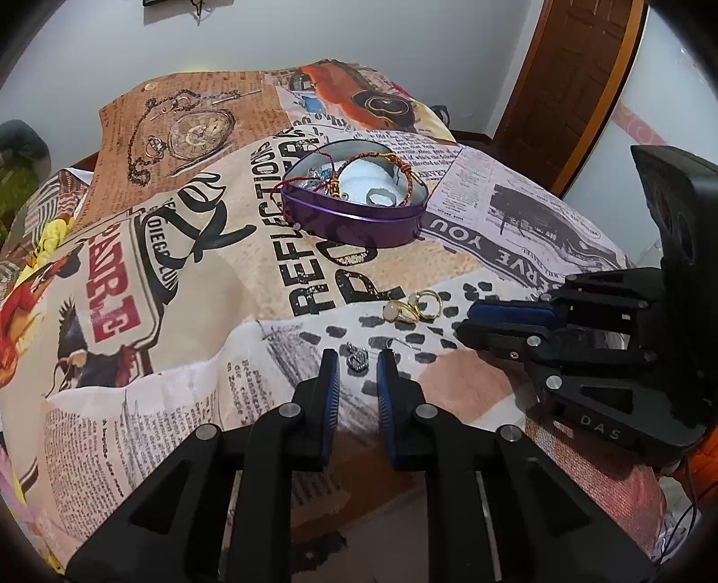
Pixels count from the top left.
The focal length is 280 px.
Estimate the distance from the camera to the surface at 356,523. Around 7.3 cm.
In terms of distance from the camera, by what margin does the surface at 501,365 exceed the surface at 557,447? Around 4.2 cm.
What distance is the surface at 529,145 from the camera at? Around 150.0 cm.
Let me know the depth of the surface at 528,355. Around 10.5 cm.
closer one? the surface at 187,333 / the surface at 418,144 The surface at 187,333.
